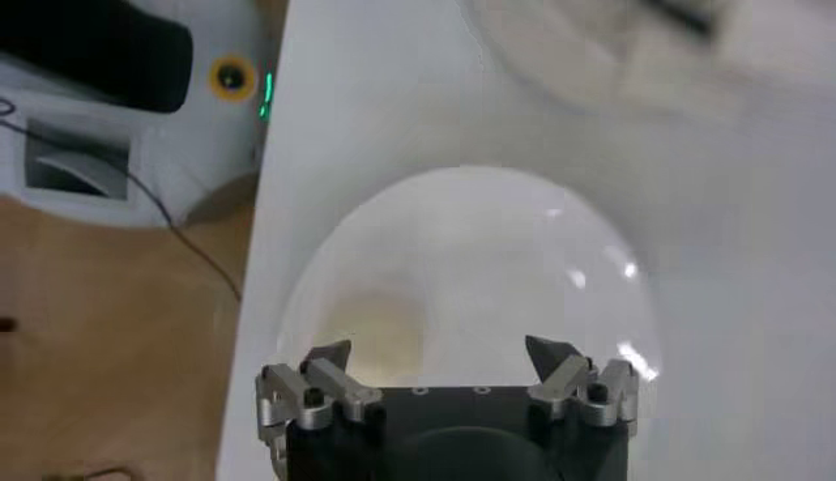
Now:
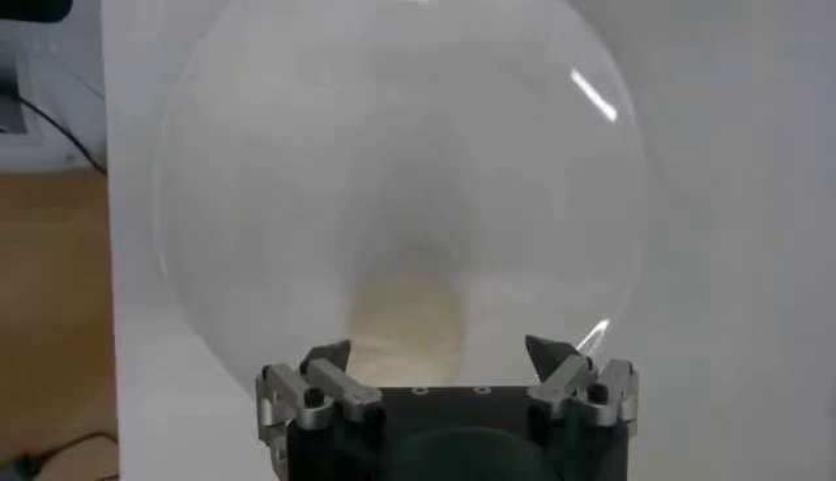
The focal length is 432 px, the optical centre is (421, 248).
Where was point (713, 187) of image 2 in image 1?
[718, 363]
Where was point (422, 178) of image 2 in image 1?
[477, 339]
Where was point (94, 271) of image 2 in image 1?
[148, 316]
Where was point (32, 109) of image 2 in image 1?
[135, 183]
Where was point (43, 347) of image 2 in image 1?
[90, 380]
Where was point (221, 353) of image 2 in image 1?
hidden
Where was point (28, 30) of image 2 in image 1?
[147, 120]
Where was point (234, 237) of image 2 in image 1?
hidden
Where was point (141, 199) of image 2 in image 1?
[262, 337]
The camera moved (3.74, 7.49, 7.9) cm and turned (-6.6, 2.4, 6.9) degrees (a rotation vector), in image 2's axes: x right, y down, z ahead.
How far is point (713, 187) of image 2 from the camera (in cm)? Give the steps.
In image 1: (718, 363)
Lens distortion: small
With the camera's turn undone = (718, 363) rotated by (6.6, -2.4, -6.9) degrees = (695, 275)
Shift in y = 275 - 187 = 88 px
Pixels from centre = 275 - 248 = 27 px
Depth = (focal length · move down - pixels from centre · move ahead) / shift = (432 · 7.49 - 27 · 7.9) / 88 = (3235.68 - 213.3) / 88 = 3022.38 / 88 = 34.3 cm
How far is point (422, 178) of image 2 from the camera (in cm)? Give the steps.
In image 1: (477, 339)
Lens distortion: small
With the camera's turn undone = (477, 339) rotated by (6.6, -2.4, -6.9) degrees = (465, 282)
Shift in y = 282 - 178 = 104 px
Pixels from centre = 282 - 248 = 34 px
Depth = (focal length · move down - pixels from centre · move ahead) / shift = (432 · 7.49 - 34 · 7.9) / 104 = (3235.68 - 268.6) / 104 = 2967.08 / 104 = 28.5 cm
